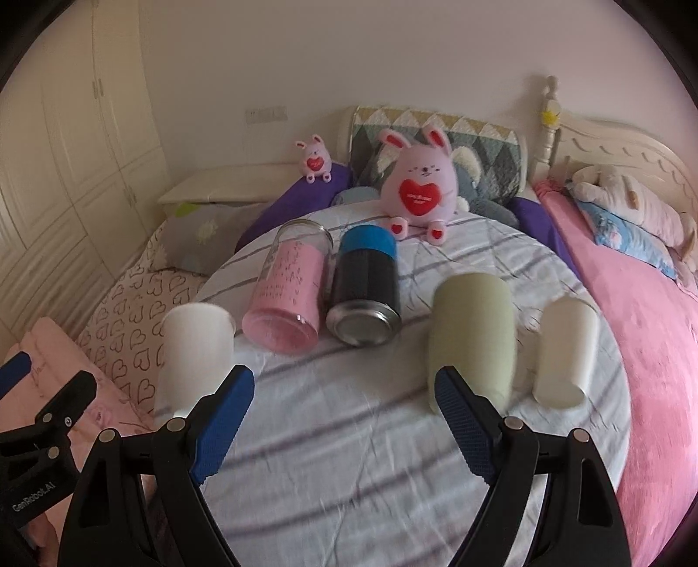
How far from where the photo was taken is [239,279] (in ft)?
1.03

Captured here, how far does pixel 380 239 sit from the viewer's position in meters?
0.26

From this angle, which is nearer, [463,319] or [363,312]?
[463,319]

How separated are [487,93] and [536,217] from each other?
0.57 metres

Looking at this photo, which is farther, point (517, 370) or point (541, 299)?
point (541, 299)

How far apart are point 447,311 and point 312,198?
680 mm

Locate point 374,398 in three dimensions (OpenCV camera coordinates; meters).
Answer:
(0.025, 0.081, 0.209)

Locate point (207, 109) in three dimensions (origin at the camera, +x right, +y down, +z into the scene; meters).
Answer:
(-0.787, -1.097, 1.121)

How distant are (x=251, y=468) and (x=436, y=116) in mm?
1153

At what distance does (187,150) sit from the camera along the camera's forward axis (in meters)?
1.36

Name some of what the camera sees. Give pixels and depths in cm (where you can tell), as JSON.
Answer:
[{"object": "pale green cup", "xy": [473, 331], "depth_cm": 17.6}, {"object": "pink bed", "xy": [646, 331]}, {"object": "white cup", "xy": [194, 349], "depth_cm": 18.3}, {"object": "big pink plush rabbit", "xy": [419, 187], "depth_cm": 32.5}, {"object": "cream cup", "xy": [565, 353], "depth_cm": 16.3}, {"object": "striped white round cushion", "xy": [349, 436], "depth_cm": 18.8}]

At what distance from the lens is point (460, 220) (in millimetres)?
390

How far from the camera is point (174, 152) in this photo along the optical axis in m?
1.39

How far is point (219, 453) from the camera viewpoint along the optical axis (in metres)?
0.07

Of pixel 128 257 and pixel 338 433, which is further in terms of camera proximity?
pixel 128 257

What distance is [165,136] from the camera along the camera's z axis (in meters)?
1.30

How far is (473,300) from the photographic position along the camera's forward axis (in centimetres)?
18.8

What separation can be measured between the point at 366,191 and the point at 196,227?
704 millimetres
